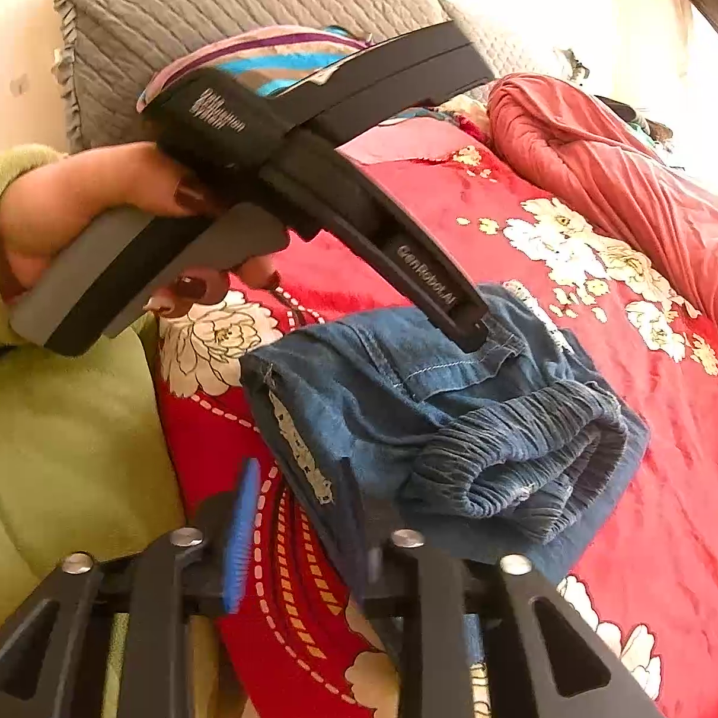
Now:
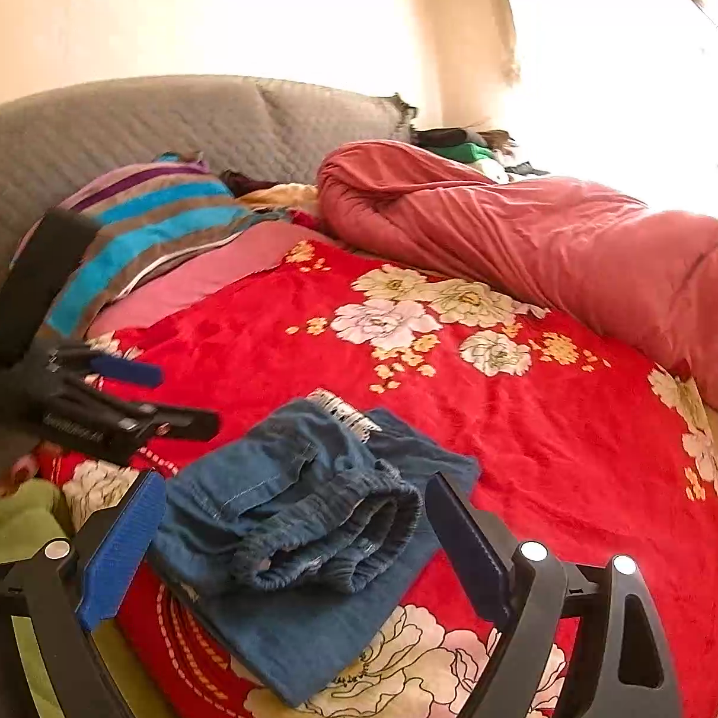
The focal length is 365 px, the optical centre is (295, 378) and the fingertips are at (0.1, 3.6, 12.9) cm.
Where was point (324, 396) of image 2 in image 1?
[520, 291]
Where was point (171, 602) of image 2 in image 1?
[282, 497]
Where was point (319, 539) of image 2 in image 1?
[536, 459]
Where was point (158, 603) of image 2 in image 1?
[262, 495]
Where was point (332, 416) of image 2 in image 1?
[534, 315]
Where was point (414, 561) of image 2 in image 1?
[592, 522]
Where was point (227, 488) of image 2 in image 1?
[416, 355]
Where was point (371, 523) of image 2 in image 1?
[579, 457]
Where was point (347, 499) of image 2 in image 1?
[577, 414]
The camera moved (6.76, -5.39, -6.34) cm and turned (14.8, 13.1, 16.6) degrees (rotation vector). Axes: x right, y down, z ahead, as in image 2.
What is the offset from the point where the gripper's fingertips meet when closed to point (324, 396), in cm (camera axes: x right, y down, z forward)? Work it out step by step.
Match in image 1: (520, 291)
Lens distortion: too large to triangulate
Depth: about 33.1 cm
Right of the camera = (x - centre x) * depth / focal length = (324 - 295) * 33.1 / 365 = 2.6 cm
Down from the camera = (y - centre y) * depth / focal length = (396 - 378) * 33.1 / 365 = 1.6 cm
From the fingertips = (right, down, depth) - fingertips = (2.6, 1.6, 33.1) - (0.1, 3.6, 12.9) = (2.5, -2.0, 20.2) cm
Between the fingers? no
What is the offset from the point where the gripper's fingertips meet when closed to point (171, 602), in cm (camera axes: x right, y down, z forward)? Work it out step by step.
Match in image 1: (282, 497)
Lens distortion: too large to triangulate
Depth: about 20.9 cm
Right of the camera: about -8.7 cm
Down from the camera: about 15.6 cm
From the fingertips = (right, down, depth) - fingertips = (-8.7, 15.6, 20.9) - (0.1, 3.6, 12.9) = (-8.8, 12.0, 8.0) cm
Between the fingers? no
